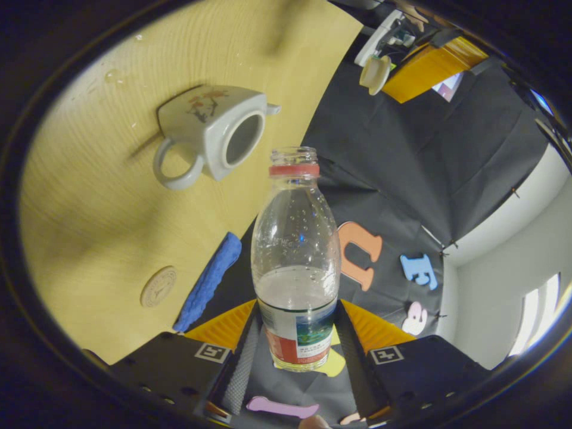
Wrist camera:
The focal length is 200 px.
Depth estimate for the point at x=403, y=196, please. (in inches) 42.0 inches
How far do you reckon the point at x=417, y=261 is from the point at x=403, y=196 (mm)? 513 millimeters
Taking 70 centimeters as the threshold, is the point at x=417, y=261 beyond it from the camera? Yep
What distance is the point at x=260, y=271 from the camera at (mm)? 101 millimeters
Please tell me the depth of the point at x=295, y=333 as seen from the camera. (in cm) 9.8 centimeters
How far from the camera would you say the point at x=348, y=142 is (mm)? 902 millimeters
